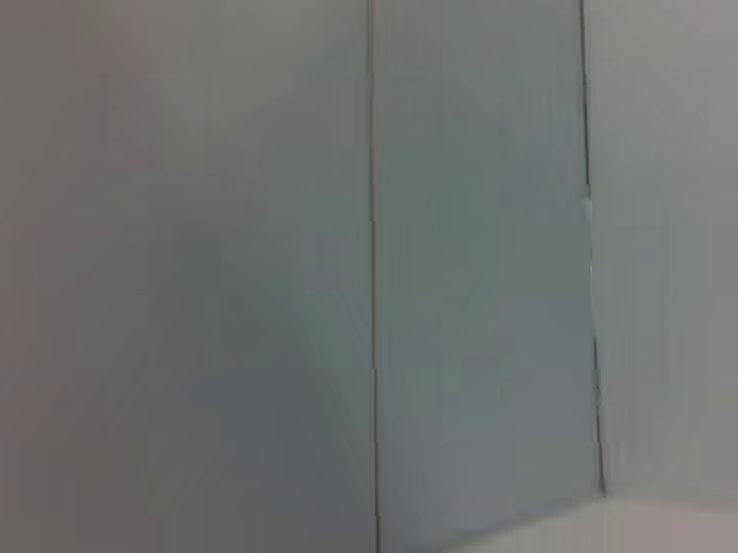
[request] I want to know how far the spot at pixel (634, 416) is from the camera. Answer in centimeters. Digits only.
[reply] 85.2
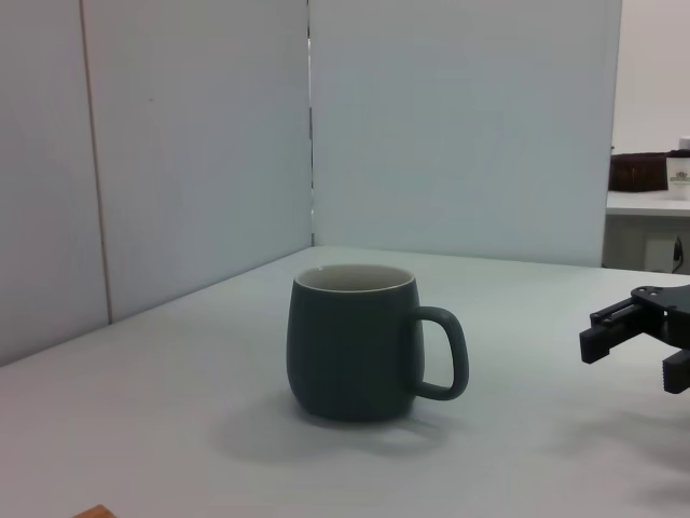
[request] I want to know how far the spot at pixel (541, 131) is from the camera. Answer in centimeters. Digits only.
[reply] 78.7
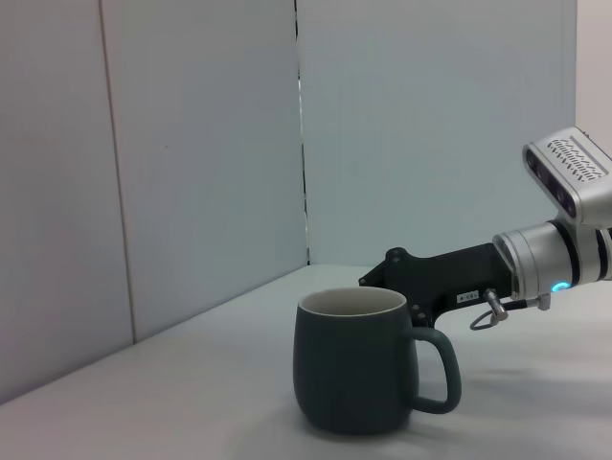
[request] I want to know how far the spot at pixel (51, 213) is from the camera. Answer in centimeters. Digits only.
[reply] 51.5
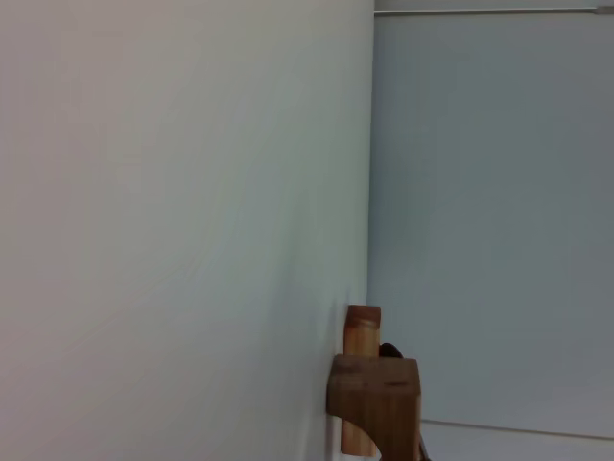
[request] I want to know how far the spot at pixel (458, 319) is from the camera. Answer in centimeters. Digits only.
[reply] 52.6
